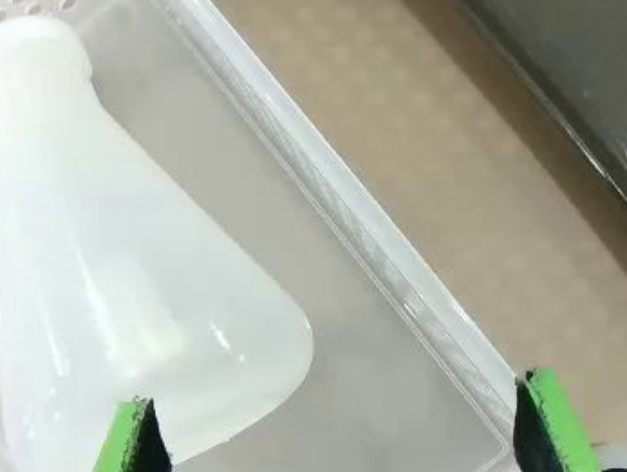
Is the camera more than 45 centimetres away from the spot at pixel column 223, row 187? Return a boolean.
False
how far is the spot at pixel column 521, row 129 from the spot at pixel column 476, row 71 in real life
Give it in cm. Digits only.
2.9
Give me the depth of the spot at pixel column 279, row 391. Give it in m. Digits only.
0.186
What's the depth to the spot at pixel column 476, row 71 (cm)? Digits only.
24.8
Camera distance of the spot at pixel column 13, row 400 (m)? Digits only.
0.173
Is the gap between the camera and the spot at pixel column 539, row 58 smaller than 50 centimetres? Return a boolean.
True
